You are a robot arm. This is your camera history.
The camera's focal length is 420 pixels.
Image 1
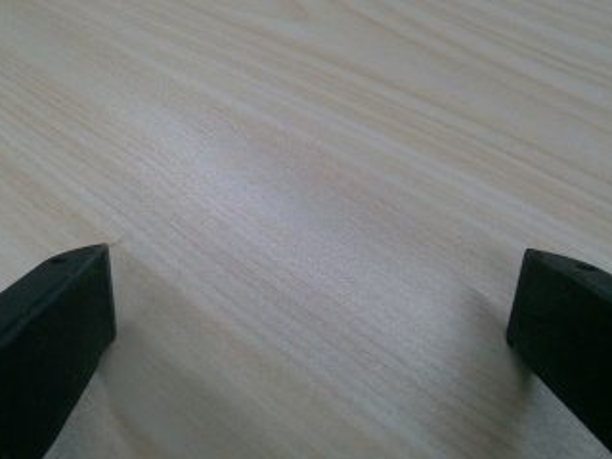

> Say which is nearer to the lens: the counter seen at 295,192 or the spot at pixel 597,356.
the spot at pixel 597,356
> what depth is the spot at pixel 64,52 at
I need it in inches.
approximately 5.4 inches
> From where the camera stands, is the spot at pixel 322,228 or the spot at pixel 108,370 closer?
the spot at pixel 108,370
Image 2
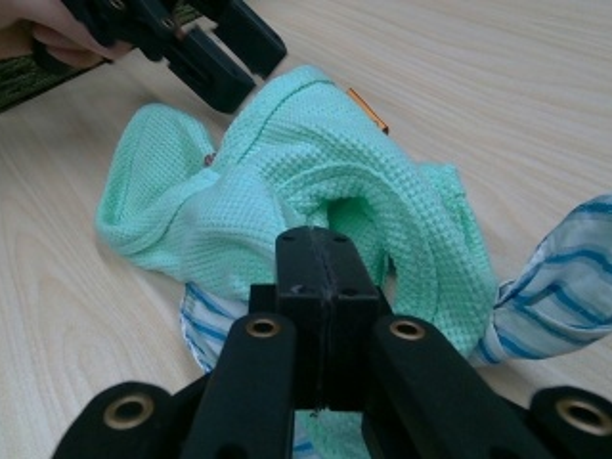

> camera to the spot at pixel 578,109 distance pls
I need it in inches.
approximately 9.4 inches
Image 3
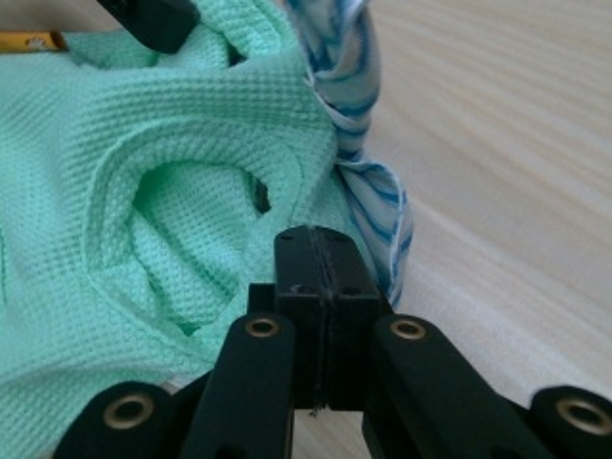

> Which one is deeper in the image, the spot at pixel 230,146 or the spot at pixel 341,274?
the spot at pixel 230,146
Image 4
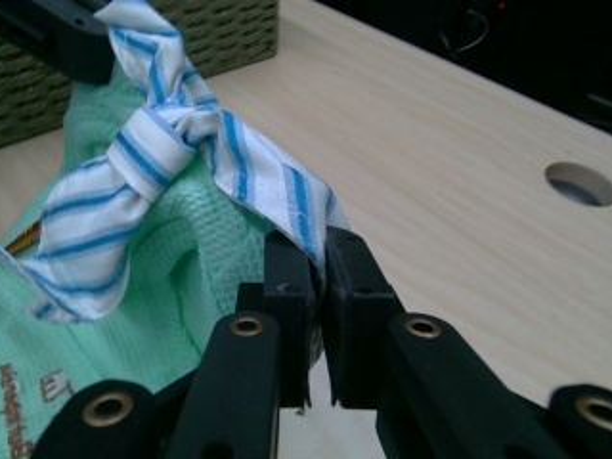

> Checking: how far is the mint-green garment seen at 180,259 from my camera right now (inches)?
approximately 4.8 inches
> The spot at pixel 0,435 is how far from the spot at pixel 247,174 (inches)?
approximately 6.3 inches
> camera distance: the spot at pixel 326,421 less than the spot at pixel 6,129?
yes
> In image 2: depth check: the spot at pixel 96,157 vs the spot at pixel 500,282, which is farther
the spot at pixel 96,157
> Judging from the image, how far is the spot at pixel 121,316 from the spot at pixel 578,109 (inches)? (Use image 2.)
approximately 10.3 inches
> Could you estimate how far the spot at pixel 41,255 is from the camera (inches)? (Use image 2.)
approximately 8.3 inches
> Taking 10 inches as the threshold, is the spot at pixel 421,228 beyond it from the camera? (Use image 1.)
no
